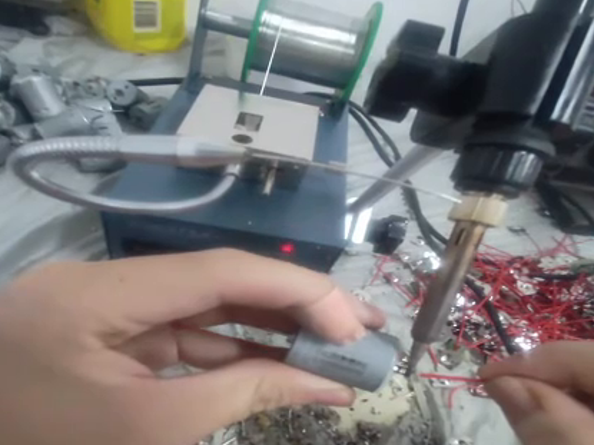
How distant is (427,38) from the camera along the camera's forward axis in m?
0.127

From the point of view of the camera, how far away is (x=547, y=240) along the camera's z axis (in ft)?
1.211

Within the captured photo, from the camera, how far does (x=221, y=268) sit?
0.343 ft

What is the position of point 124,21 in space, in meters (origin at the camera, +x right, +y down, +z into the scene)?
(-0.155, -0.231, 0.441)

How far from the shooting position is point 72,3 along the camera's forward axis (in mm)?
462

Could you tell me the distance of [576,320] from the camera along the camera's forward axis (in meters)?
0.291

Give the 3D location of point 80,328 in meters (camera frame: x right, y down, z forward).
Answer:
(-0.049, 0.032, 0.096)

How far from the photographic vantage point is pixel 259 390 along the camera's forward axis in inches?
4.72

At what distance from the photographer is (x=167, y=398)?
107 millimetres

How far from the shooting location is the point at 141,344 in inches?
5.61

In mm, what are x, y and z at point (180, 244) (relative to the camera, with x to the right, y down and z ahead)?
(-56, 14, 214)

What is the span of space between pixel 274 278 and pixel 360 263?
19.2 cm

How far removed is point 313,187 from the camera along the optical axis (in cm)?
24.1
